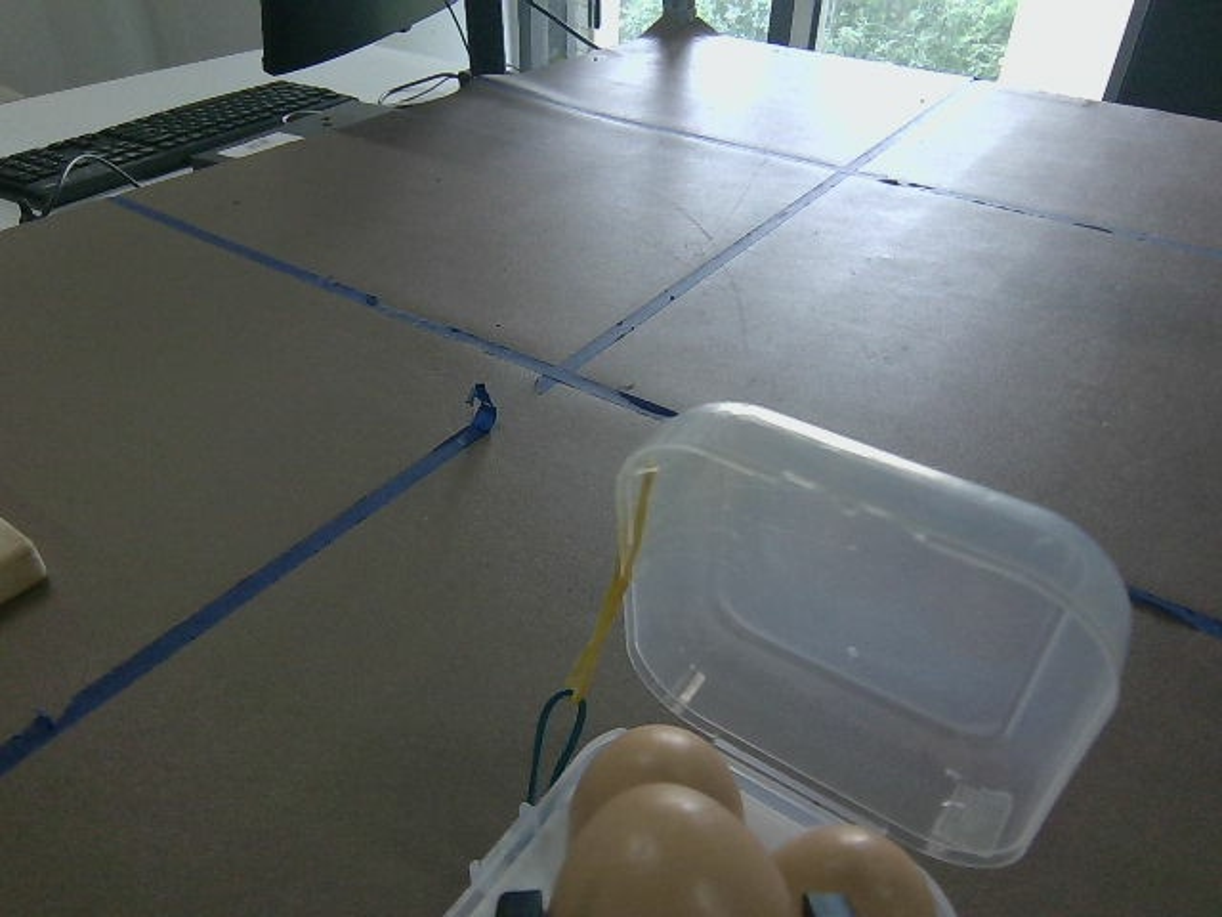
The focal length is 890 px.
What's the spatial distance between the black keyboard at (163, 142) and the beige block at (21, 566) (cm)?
80.8
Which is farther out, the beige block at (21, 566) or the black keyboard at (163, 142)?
black keyboard
